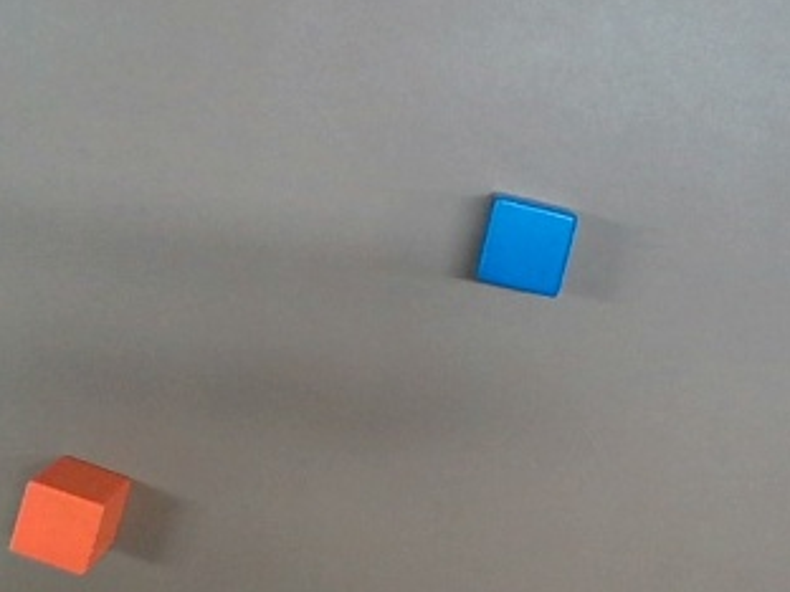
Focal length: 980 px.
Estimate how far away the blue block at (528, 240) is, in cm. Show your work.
True span: about 5.1 cm
Opposite edges: (516, 290), (537, 203)
Apparent span = sqrt((537 - 516)^2 + (290 - 203)^2) = 89 px
Depth = focal length * true span / apparent span = 980 * 5.1 / 89 = 56.2 cm
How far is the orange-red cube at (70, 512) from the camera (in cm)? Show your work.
True span: about 6.8 cm
Opposite edges: (53, 565), (87, 462)
Apparent span = sqrt((87 - 53)^2 + (565 - 462)^2) = 108 px
Depth = focal length * true span / apparent span = 980 * 6.8 / 108 = 61.7 cm
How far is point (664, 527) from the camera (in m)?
0.65
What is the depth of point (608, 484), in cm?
64.5
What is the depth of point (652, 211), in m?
0.61
